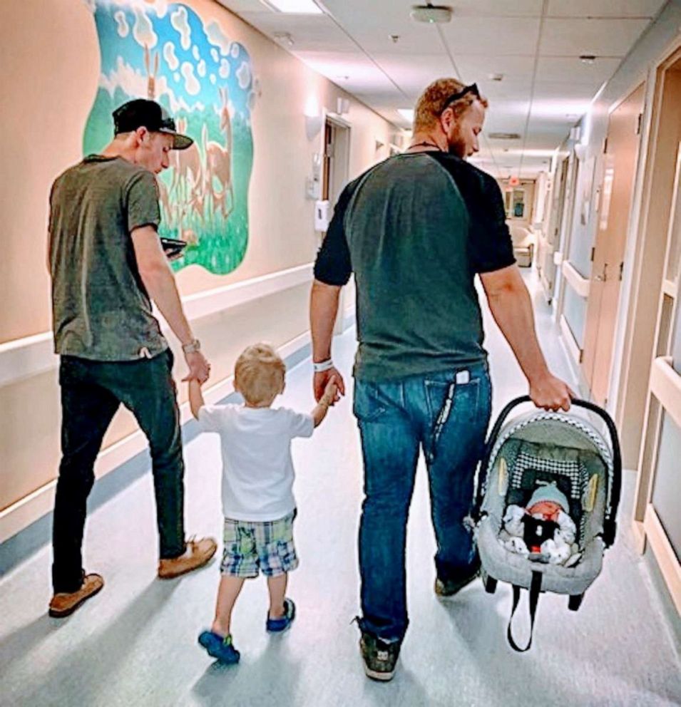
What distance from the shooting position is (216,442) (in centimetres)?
384

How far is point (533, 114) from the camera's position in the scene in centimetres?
753

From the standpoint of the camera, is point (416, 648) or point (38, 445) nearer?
point (416, 648)

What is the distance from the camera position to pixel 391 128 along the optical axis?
9.28 m

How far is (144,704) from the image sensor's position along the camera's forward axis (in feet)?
6.13

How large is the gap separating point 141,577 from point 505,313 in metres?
1.51

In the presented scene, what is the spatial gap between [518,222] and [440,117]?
67.0ft

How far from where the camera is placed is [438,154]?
1.80 m

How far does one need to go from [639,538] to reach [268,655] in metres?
1.56

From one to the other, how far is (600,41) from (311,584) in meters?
3.39

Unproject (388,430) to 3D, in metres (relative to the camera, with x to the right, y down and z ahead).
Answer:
(0.13, 0.20, 1.92)

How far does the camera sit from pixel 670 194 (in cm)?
336

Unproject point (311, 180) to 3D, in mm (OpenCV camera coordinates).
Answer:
(-224, -1360, 5844)

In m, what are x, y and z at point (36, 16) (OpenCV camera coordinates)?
(-0.98, -1.09, 2.40)

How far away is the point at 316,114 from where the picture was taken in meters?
5.76

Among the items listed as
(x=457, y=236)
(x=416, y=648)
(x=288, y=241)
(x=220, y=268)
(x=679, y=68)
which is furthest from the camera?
(x=288, y=241)

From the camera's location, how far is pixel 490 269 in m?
1.80

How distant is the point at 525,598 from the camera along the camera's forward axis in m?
2.43

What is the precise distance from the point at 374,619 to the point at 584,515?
62cm

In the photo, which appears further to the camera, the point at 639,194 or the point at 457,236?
the point at 639,194

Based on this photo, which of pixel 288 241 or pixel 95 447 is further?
pixel 288 241

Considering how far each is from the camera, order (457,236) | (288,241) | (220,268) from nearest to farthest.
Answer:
(457,236)
(220,268)
(288,241)

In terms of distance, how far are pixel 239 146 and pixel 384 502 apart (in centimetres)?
285
